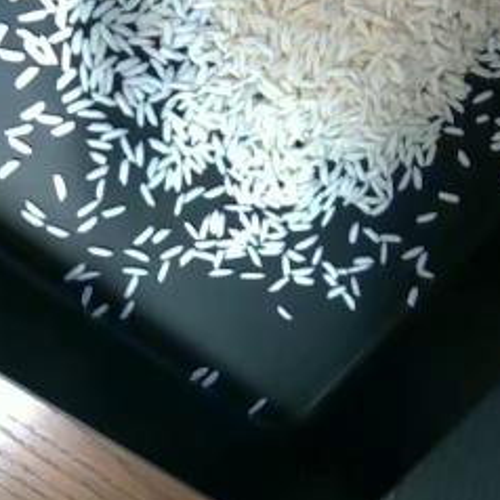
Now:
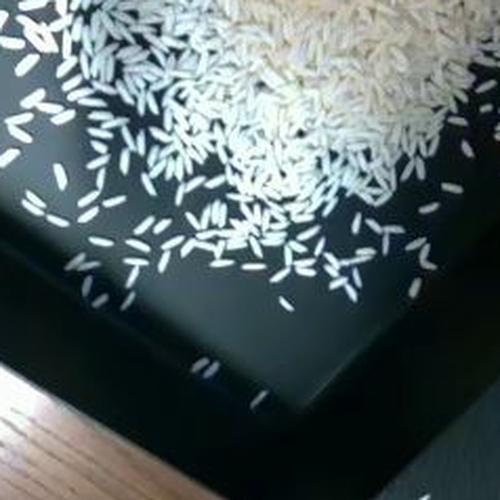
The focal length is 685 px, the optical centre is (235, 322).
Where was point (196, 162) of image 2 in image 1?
[195, 173]
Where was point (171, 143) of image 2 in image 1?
[170, 155]
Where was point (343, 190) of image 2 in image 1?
[340, 199]
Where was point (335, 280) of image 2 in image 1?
[333, 289]
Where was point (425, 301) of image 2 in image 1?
[422, 310]
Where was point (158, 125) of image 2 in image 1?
[157, 136]
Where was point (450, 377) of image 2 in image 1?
[447, 385]
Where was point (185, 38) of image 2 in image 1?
[184, 51]
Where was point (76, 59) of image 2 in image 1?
[76, 72]
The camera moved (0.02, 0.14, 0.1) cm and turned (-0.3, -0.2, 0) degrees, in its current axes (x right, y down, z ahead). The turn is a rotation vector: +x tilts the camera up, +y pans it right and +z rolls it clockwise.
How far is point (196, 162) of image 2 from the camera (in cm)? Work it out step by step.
In image 1: (195, 173)
Lens distortion: small
Corrected for the turn = (195, 173) rotated by (0.3, 0.2, 0) degrees = (197, 169)
Parallax in y = 169 - 162 = 7 px, too small to triangulate
Estimated depth ≈ 17.9 cm
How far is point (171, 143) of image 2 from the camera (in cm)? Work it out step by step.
In image 1: (170, 155)
Lens distortion: small
Corrected for the turn = (170, 155) rotated by (0.3, 0.2, 0) degrees = (172, 151)
Parallax in y = 151 - 143 = 8 px, too small to triangulate
Estimated depth ≈ 17.6 cm
